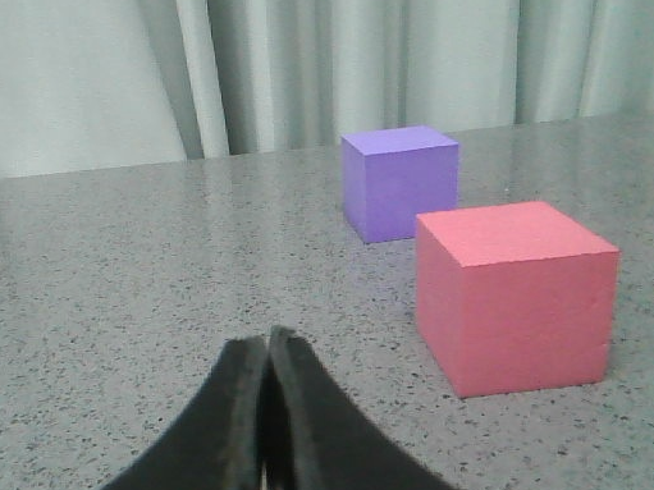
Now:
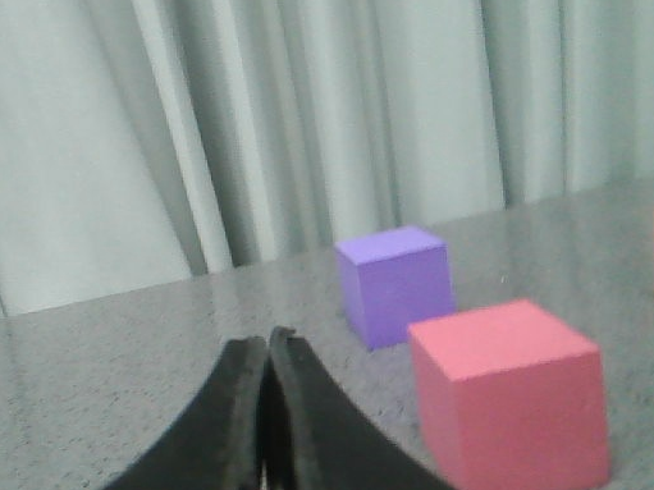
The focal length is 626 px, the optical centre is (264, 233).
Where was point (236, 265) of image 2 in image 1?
[233, 152]
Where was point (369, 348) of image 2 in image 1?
[366, 242]
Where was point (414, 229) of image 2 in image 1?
[425, 128]
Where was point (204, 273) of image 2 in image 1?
[200, 157]
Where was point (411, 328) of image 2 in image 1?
[419, 217]
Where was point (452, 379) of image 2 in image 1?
[461, 265]
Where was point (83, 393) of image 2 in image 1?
[72, 257]
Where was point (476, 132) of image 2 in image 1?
[498, 40]
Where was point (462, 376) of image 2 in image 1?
[472, 263]
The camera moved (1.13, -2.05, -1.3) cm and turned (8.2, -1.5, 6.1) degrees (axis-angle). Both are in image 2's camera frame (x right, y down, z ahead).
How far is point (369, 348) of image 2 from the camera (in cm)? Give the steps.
Same point in image 1: (366, 242)
Lens distortion: small
Corrected for the turn = (366, 242) rotated by (-8.2, 1.5, -6.1) degrees = (389, 320)
Disparity in y = 320 - 348 = -28 px
Pixels from centre = 320 - 233 = 87 px
Depth = (focal length · move down - pixels from centre · move ahead) / disparity = (626 · (-2.05) - 87 · (-1.3)) / (-28) = (-1283.3 - (-113.1)) / (-28) = -1170.2 / (-28) = 41.8 cm
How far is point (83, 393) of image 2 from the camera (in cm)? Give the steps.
Same point in image 1: (72, 257)
Lens distortion: small
Corrected for the turn = (72, 257) rotated by (-8.2, 1.5, -6.1) degrees = (95, 367)
Disparity in y = 367 - 393 = -26 px
Pixels from centre = 367 - 233 = 134 px
Depth = (focal length · move down - pixels from centre · move ahead) / disparity = (626 · (-2.05) - 134 · (-1.3)) / (-26) = (-1283.3 - (-174.2)) / (-26) = -1109.1 / (-26) = 42.7 cm
